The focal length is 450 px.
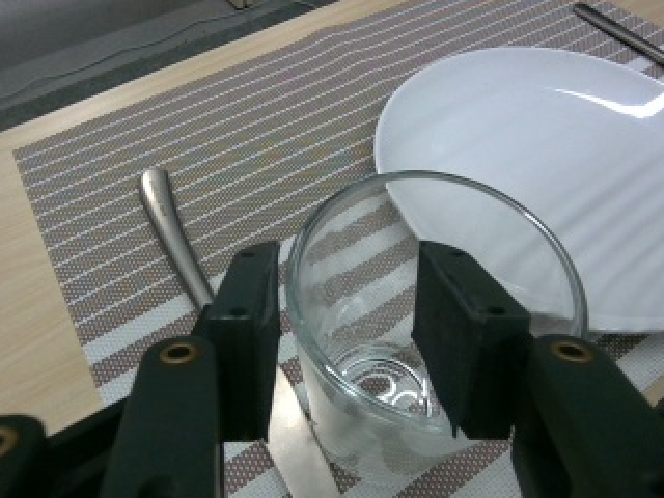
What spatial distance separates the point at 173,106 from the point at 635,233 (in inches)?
11.01

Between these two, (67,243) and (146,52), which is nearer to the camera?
(67,243)

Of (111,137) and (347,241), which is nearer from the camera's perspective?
(347,241)

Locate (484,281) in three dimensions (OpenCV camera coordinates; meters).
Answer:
(0.028, 0.006, 0.085)

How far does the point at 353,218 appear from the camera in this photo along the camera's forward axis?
4.52 inches

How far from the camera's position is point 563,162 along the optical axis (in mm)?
262

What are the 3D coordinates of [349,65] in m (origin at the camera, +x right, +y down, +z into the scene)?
(0.012, -0.130, 0.319)

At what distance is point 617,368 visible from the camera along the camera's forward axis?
0.217 feet

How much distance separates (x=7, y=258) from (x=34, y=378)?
0.238 ft

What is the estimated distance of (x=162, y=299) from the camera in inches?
8.42

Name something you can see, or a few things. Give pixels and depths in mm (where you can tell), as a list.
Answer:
- knife (177, 231): 231 mm
- striped placemat (272, 135): 278 mm
- clear drinking glass (382, 376)
- white plate (584, 169): 260 mm

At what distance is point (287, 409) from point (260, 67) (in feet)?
0.779

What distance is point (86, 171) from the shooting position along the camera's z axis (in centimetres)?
25.9

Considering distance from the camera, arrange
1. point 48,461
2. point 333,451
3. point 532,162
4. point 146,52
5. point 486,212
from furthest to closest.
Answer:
point 146,52
point 532,162
point 333,451
point 486,212
point 48,461

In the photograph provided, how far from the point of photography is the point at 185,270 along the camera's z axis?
21.8 cm

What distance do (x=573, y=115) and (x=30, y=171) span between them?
0.333m

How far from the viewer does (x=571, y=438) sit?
0.056m

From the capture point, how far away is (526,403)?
0.237 ft
